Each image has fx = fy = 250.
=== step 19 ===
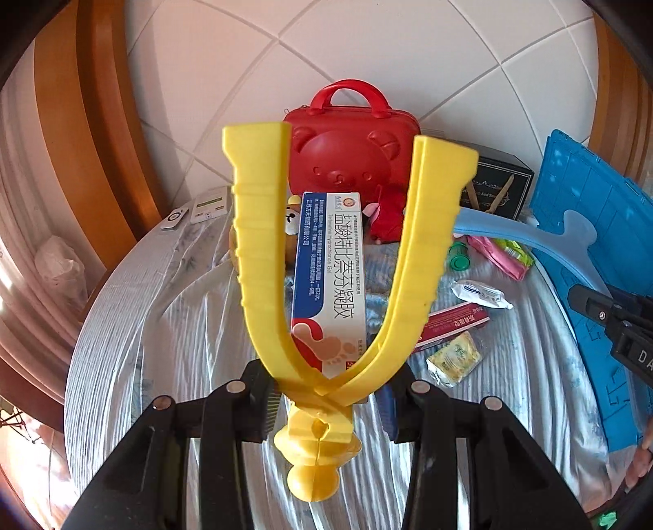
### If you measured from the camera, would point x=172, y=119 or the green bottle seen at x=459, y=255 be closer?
The green bottle seen at x=459, y=255.

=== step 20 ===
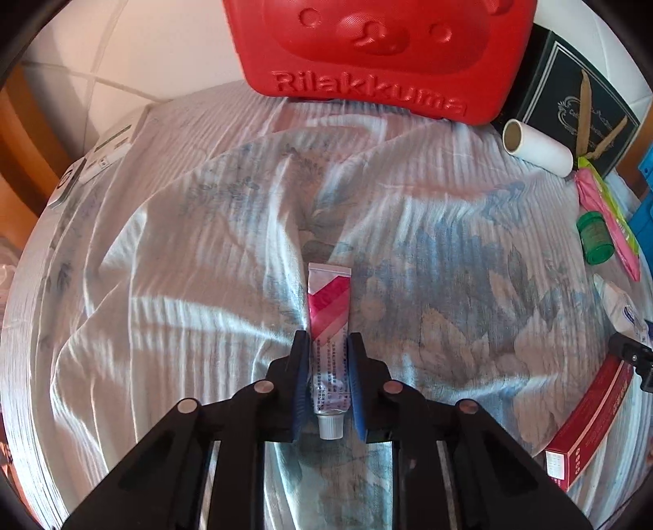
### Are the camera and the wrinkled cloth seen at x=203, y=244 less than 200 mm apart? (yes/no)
Yes.

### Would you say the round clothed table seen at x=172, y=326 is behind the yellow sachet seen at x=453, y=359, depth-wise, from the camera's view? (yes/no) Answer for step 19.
Yes.

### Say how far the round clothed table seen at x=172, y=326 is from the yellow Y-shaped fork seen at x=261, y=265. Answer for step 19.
398 mm.

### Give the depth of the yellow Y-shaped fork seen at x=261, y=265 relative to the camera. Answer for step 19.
63 mm.

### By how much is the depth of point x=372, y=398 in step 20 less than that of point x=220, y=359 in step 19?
252 mm.

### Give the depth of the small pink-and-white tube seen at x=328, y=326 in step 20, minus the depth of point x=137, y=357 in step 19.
-186 mm.

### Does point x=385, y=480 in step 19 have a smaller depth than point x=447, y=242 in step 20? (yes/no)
No.

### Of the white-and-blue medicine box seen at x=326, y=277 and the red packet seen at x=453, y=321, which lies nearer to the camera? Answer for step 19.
The white-and-blue medicine box.

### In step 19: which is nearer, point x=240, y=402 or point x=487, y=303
Point x=240, y=402.

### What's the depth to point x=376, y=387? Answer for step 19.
83 mm.

